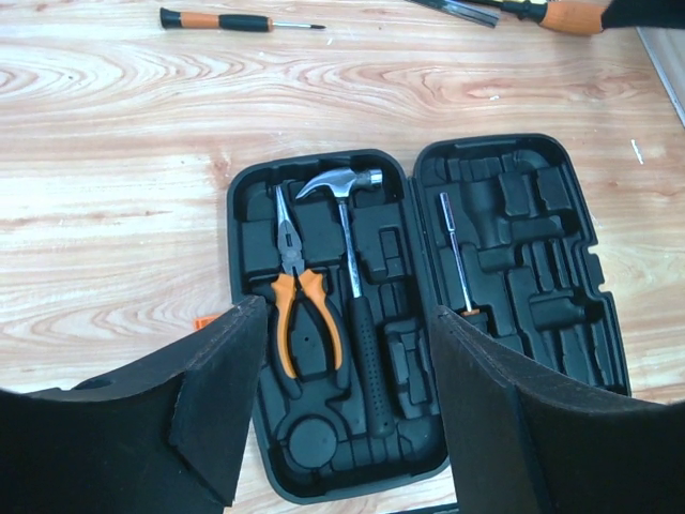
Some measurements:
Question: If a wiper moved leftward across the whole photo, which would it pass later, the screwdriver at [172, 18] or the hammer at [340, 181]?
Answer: The screwdriver.

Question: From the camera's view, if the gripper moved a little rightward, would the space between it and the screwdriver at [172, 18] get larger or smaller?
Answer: Larger.

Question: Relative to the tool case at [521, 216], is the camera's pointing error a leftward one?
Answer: Yes.

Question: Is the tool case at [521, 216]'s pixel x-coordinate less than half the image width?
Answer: No.

